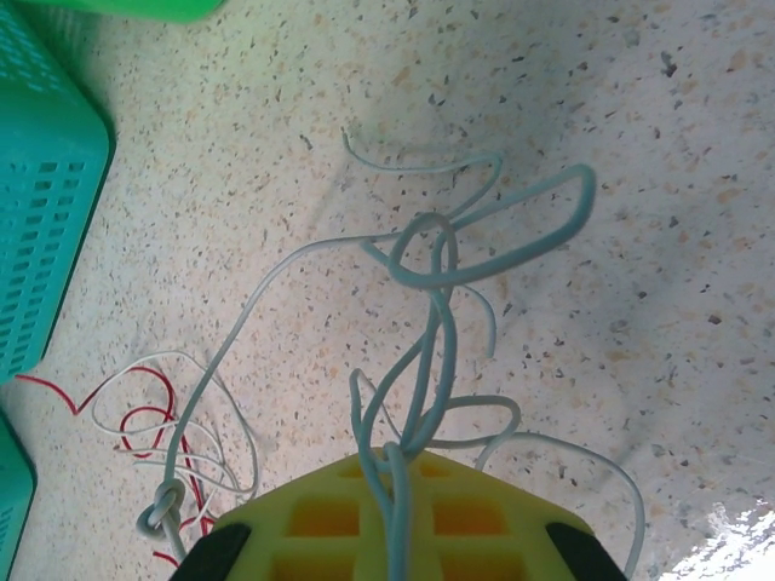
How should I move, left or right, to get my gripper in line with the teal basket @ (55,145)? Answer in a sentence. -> That's left.
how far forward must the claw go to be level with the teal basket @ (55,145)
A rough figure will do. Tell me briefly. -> Approximately 155 millimeters.
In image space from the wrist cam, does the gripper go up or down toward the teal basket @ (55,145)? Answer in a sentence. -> Go up to aim at the teal basket @ (55,145).
